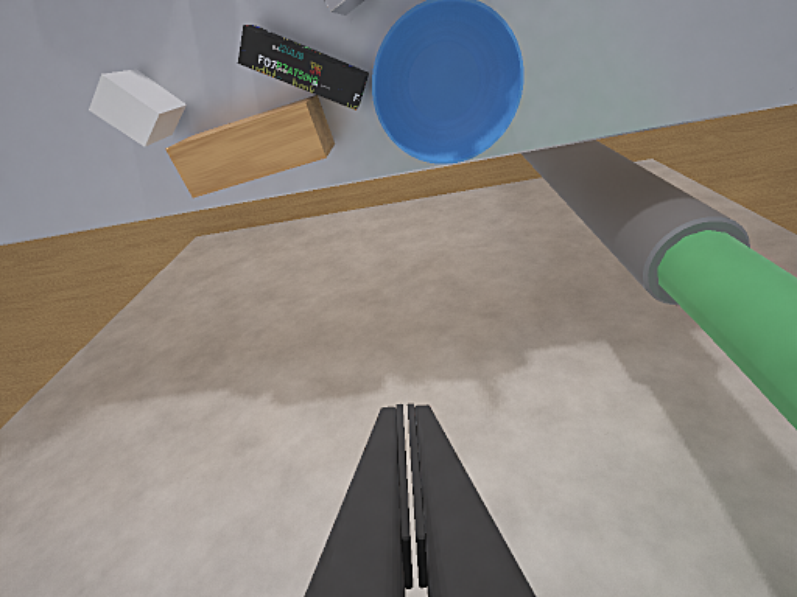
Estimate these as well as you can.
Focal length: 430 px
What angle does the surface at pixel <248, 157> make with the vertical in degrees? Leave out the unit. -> 90
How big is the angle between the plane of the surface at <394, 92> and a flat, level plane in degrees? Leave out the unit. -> 42
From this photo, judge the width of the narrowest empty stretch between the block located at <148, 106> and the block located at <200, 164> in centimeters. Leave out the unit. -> 1.3
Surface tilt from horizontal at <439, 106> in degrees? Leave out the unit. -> 0
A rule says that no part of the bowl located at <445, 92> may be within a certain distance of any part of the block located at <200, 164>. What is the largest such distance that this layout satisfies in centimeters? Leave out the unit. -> 4.4
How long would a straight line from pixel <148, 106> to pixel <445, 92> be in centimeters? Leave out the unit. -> 21.4
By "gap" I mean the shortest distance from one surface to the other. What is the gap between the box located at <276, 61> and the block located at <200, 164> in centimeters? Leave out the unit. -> 0.4
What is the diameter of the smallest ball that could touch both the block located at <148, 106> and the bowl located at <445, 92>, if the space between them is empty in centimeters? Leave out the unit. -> 15.1
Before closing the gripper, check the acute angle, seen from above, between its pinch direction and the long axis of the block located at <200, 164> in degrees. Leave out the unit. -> 13
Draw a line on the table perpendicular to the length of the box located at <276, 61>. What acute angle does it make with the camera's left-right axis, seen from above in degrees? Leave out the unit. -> 71
